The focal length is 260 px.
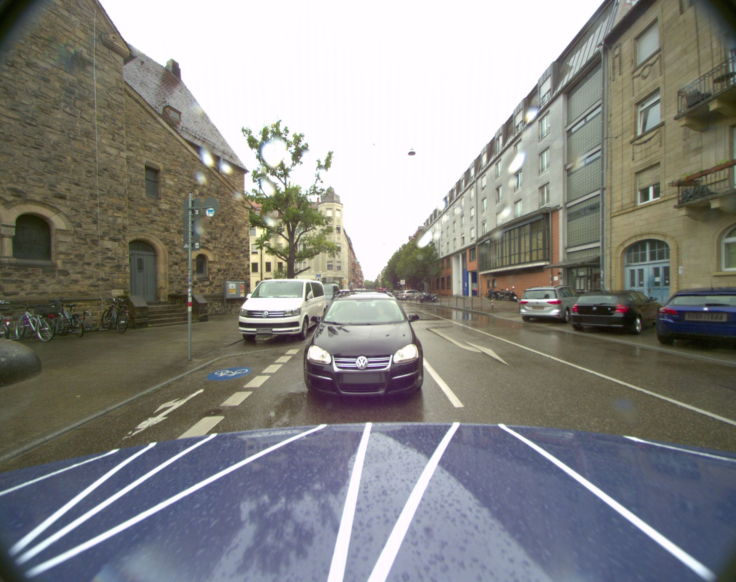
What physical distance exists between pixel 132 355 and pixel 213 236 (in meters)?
9.48

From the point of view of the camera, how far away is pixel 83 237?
29.3ft

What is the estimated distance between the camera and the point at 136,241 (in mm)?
11168

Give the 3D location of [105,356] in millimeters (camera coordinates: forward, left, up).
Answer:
(6360, 6503, -1533)

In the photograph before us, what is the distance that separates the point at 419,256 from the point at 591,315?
3653cm

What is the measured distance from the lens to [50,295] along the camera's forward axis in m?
8.24

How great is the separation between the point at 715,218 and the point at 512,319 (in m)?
8.27

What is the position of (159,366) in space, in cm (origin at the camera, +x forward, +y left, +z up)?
(568, 461, -159)

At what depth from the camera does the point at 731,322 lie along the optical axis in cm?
564

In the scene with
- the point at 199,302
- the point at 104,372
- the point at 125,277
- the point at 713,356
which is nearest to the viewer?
the point at 104,372

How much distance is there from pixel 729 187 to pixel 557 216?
9.70m

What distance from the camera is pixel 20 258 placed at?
7976 millimetres

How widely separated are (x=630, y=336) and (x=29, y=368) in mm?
14734

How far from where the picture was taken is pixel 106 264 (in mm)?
9470

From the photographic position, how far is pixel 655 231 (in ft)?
41.7

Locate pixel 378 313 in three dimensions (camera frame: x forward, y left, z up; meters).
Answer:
(5.17, -0.19, -0.40)

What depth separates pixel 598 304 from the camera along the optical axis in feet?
31.8

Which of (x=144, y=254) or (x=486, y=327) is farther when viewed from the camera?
(x=144, y=254)

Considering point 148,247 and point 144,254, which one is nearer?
point 148,247

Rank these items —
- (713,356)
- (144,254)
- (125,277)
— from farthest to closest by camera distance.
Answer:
1. (144,254)
2. (125,277)
3. (713,356)

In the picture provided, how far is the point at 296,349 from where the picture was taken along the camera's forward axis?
23.7 feet

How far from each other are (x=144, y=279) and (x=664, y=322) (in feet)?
60.4

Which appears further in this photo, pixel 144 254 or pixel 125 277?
pixel 144 254
